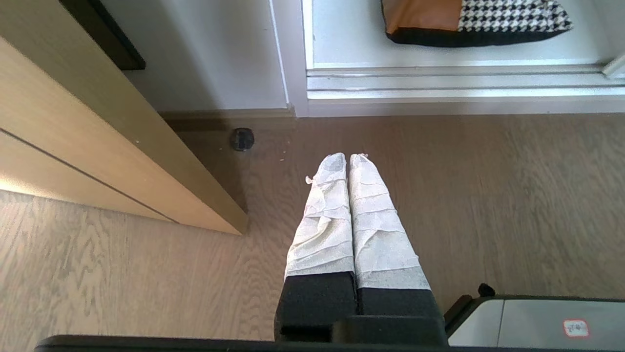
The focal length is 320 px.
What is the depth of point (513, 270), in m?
0.699
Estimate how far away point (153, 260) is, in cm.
71.0
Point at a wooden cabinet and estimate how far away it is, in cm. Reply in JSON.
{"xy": [88, 146], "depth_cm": 31.5}
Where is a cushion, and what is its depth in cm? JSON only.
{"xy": [475, 21], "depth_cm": 72.2}
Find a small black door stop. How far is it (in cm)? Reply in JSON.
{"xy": [242, 139], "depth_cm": 80.8}
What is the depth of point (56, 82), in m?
0.204
